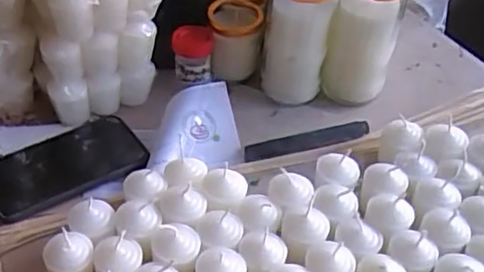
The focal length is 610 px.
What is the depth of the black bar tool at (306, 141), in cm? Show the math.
Opposite edges: (244, 155), (369, 127)
Physical span across the view ≈ 13.1 cm
Span in the image = sqrt((369 - 244)^2 + (155 - 127)^2) = 128 px
Distance from the camera = focal length * physical span / span in the image = 610 * 13.1 / 128 = 62.4 cm
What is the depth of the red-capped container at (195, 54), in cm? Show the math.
Opposite edges: (192, 25), (192, 83)
Physical span across the view ≈ 6.5 cm
Span in the image = 83 - 25 = 58 px
Distance from the camera = focal length * physical span / span in the image = 610 * 6.5 / 58 = 68.4 cm
